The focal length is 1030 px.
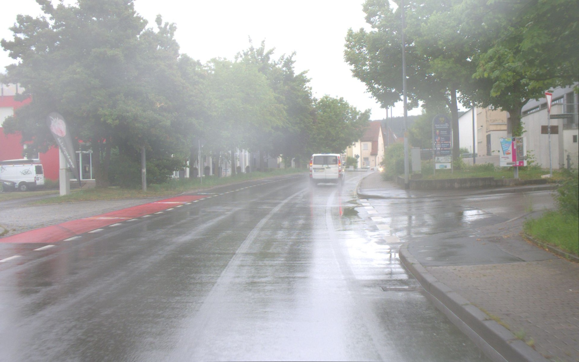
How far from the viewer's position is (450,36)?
37908 millimetres

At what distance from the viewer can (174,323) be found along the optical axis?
9836 millimetres

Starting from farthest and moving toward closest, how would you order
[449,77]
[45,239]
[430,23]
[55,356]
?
1. [449,77]
2. [430,23]
3. [45,239]
4. [55,356]

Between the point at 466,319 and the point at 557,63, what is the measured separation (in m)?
7.83

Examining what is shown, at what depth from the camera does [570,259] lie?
1367 centimetres

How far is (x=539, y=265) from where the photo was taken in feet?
44.0

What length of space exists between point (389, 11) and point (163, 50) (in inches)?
393

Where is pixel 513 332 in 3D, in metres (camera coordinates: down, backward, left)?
(1.24, -8.29, -1.81)

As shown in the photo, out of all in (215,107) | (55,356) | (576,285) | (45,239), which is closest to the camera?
(55,356)

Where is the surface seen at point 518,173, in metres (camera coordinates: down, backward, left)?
(-0.14, -37.37, -8.35)

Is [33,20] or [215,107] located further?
[215,107]

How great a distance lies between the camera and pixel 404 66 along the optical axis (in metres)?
42.9

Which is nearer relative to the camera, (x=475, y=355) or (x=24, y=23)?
(x=475, y=355)

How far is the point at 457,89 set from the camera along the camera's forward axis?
3898 centimetres

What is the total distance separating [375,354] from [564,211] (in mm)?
10834

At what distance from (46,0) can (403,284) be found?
3302cm

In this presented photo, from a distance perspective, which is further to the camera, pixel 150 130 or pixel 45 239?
pixel 150 130

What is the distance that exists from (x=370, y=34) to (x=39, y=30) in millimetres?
13999

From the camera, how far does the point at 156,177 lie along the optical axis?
164ft

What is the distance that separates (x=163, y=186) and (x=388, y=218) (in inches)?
860

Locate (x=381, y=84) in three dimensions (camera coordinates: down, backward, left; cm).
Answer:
(-392, -4377, -399)

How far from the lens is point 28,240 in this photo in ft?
64.6

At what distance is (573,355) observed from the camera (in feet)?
24.4
